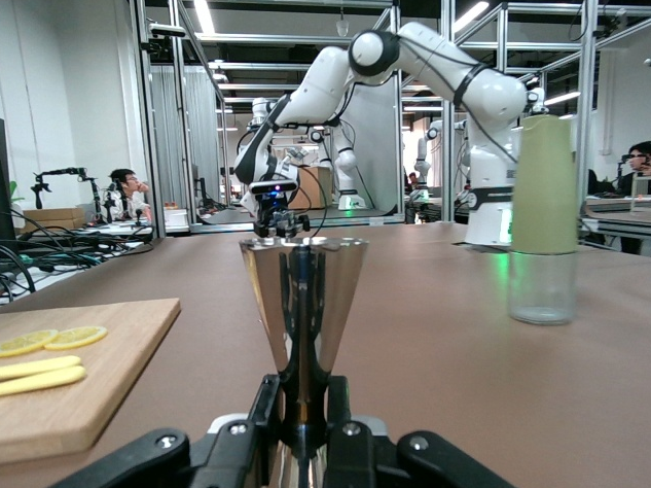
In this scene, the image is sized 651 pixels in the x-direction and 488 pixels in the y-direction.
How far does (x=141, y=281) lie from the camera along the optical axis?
0.797 metres

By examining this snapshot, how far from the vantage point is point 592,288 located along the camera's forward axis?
58.4 cm

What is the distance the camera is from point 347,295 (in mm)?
127

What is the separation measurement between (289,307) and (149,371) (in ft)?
1.033

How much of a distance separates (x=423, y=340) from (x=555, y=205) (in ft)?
0.683

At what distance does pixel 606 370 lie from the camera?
336mm

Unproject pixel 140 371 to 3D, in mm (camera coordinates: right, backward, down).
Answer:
(-174, -374, 120)

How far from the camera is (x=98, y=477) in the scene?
0.312ft

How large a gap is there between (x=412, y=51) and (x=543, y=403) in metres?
0.811

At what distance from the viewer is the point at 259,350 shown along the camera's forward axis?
16.37 inches

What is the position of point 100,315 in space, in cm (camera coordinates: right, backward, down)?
(-28.8, -50.7, 9.1)

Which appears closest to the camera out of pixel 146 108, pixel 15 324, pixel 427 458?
pixel 427 458

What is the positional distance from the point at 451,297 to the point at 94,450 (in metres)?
0.469

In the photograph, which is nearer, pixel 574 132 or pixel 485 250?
pixel 574 132

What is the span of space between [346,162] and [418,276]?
2240mm

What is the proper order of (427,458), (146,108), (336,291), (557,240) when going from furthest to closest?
(146,108) > (557,240) > (336,291) > (427,458)

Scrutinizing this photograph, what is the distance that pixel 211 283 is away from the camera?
744 millimetres

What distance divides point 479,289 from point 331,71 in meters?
0.591

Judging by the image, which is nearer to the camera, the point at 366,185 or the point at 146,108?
the point at 146,108

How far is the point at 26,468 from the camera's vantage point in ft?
0.806

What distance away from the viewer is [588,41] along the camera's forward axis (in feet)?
5.358

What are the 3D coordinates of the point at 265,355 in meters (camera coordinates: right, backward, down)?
(-0.060, -0.403, 0.113)

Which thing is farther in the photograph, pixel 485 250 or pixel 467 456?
pixel 485 250
